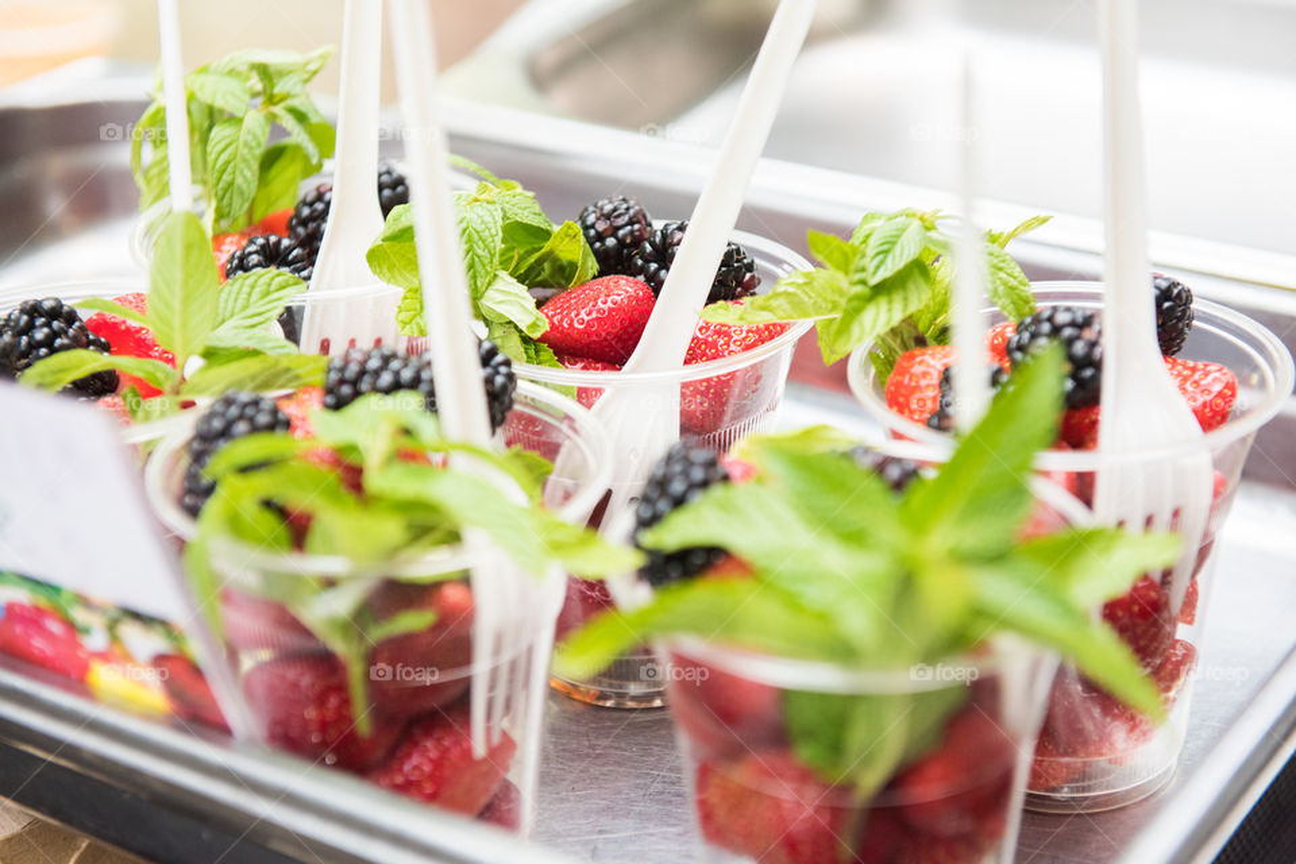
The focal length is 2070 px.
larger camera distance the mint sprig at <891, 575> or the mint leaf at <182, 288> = mint leaf
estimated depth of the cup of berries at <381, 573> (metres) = 0.356
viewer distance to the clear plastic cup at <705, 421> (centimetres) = 45.8
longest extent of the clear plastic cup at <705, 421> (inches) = 4.3
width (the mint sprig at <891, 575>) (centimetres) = 10.2
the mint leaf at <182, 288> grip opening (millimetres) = 14
